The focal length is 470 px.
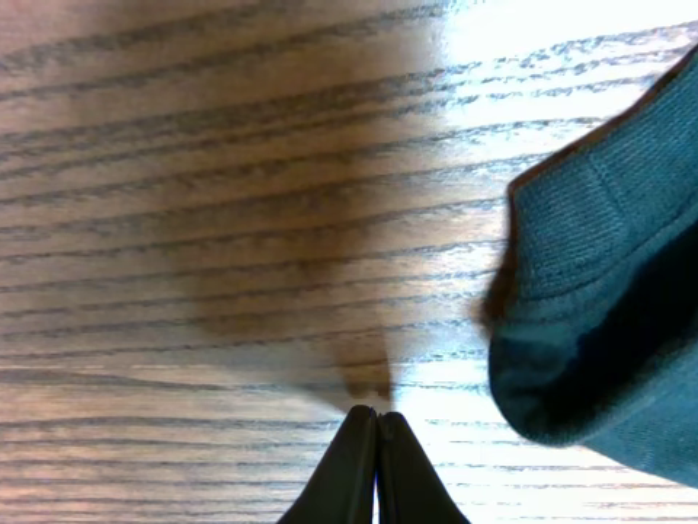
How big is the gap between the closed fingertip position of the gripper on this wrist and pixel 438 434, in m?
0.018

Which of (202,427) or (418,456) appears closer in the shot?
(418,456)

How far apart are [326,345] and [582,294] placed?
0.166 feet

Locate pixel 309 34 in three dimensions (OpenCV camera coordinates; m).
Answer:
(-0.006, -0.036, 0.075)

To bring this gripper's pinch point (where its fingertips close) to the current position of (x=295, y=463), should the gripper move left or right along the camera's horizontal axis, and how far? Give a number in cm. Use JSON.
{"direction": "left", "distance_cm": 1.7}

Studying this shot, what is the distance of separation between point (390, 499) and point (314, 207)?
4.9cm

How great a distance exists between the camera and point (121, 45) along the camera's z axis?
0.252 ft

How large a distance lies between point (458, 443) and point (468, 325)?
0.030m

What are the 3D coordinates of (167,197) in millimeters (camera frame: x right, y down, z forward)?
(-32, -11, 86)

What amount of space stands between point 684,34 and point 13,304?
0.129 meters

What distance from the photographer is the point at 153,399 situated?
102mm

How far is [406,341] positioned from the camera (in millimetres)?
95

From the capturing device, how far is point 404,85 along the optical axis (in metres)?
0.078

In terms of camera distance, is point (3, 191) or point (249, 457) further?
point (249, 457)

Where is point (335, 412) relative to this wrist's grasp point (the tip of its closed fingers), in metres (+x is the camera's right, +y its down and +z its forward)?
(-0.008, -0.001, 0.007)

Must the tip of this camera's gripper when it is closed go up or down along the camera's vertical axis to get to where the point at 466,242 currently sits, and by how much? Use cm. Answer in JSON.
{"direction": "up", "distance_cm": 3.8}

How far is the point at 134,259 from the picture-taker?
0.296 feet

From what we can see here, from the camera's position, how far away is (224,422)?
0.104m

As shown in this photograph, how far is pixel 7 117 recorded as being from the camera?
0.081 m

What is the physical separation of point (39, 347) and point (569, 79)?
111mm

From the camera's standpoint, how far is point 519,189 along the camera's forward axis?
0.269ft

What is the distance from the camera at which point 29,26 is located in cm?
7.6

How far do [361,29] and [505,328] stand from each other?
0.198 ft

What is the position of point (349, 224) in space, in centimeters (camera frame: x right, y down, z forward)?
(0.0, -0.7, 8.7)

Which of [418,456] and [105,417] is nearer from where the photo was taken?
[418,456]
